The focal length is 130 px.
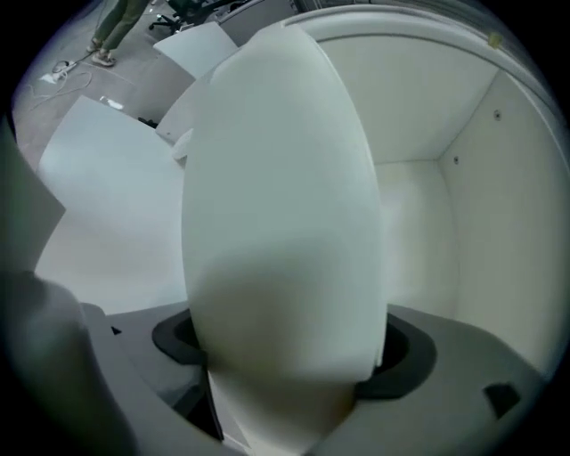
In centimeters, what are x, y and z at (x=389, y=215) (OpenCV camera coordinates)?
(20.7, -2.5, 22.7)

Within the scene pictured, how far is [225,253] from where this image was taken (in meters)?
0.047

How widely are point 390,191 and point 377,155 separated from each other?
0.077 meters

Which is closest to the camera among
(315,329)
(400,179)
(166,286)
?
(315,329)

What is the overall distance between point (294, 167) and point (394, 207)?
281mm

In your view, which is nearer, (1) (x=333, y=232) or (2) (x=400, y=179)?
(1) (x=333, y=232)

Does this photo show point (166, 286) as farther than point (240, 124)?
Yes

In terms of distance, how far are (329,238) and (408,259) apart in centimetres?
28.3

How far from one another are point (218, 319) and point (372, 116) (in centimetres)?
27.1

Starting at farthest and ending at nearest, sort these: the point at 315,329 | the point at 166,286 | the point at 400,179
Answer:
the point at 166,286 > the point at 400,179 > the point at 315,329

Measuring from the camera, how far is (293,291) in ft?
0.138

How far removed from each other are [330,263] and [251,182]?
39mm

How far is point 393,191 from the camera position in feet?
0.746

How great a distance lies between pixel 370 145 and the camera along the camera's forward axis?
196 mm

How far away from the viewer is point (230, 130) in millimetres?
51

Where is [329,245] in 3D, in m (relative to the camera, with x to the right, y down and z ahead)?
(0.014, 0.006, 0.042)

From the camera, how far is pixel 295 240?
0.142ft

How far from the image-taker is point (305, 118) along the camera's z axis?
4.7cm

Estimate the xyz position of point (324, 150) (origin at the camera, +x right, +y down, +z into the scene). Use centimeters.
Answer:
(1.5, -2.9, 4.5)

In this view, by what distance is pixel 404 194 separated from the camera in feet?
0.711

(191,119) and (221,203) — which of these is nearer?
(221,203)

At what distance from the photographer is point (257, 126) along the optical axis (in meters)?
0.049
